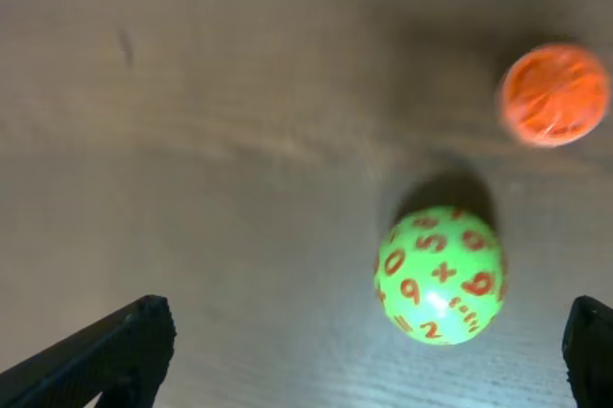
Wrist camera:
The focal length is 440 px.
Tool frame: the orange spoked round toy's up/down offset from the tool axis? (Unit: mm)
up 7 mm
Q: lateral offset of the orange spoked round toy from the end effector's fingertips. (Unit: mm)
right 100 mm
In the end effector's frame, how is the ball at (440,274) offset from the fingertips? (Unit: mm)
right 36 mm; down 55 mm; forward 81 mm
